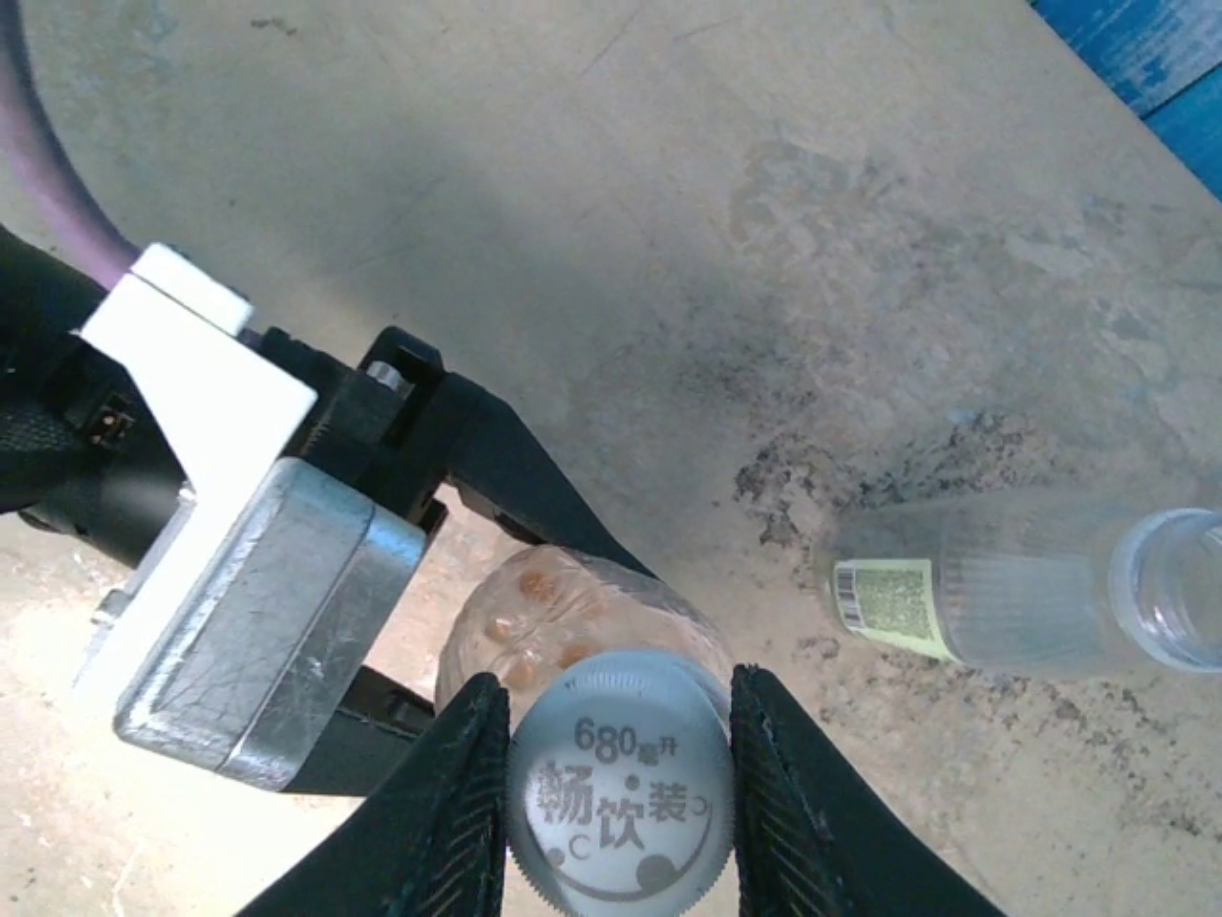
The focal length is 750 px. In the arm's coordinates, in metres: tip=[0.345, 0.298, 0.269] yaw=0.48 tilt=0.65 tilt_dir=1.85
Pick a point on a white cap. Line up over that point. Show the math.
White cap: at (621, 803)
Spot straight below the gripper: (622, 709)
Gap right in the picture ≈ -0.001 m
Gap up in the picture ≈ -0.011 m
Picture right, in the arm's axes = (cos(yaw), sin(yaw)) = (cos(0.48), sin(0.48)) = (0.887, 0.462)
Picture up, in the arm's axes = (-sin(yaw), cos(yaw)) = (-0.462, 0.887)
Move = gap right * picture right + gap up * picture up = -0.001 * (0.887, 0.462) + (-0.011) * (-0.462, 0.887) = (0.004, -0.010) m
New position = tip + move = (0.345, 0.298) + (0.004, -0.010) = (0.349, 0.288) m
Distance to move = sqrt(0.004^2 + (-0.010)^2) = 0.011 m
Lined up to begin with (within 0.02 m)? 0.011 < 0.02, so yes
